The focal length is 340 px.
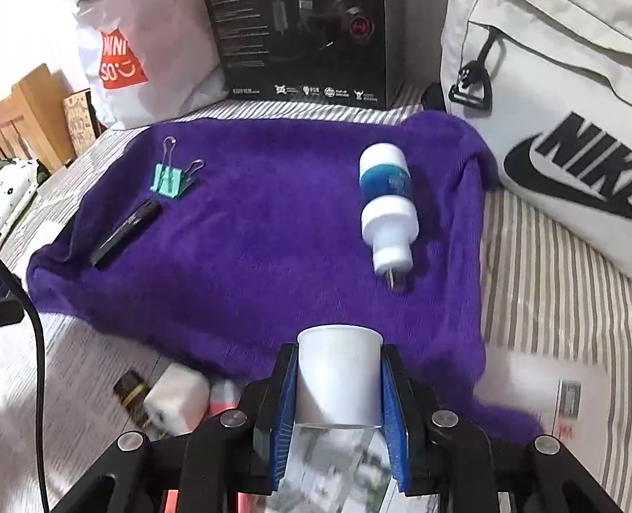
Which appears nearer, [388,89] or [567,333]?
[567,333]

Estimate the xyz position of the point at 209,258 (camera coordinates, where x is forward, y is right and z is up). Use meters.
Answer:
(0.240, -0.078, -0.001)

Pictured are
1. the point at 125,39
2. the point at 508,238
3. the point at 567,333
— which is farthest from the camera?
the point at 125,39

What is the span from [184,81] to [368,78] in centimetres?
23.0

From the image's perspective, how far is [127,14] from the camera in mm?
257

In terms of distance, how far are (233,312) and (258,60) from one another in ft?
0.991

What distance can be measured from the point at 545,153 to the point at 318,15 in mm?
251

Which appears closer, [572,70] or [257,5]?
[572,70]

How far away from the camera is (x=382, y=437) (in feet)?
0.508

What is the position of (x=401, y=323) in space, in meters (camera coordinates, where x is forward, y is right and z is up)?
(0.189, 0.049, -0.038)

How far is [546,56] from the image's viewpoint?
0.161 m

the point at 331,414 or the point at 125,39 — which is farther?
the point at 125,39

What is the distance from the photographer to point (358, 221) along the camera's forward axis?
9.48 inches

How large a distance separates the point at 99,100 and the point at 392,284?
0.491 m

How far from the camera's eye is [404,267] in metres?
0.196

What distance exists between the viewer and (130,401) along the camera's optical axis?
6.84 inches

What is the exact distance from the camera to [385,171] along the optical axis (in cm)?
22.1

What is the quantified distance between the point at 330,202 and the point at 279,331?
0.360 feet

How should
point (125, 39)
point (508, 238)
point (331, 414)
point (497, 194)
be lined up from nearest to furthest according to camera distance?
1. point (331, 414)
2. point (508, 238)
3. point (497, 194)
4. point (125, 39)

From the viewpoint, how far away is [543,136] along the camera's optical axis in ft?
0.606

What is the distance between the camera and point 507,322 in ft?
0.597

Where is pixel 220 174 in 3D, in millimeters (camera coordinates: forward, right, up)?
(303, -89, 76)

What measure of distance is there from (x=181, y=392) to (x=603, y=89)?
1.009ft
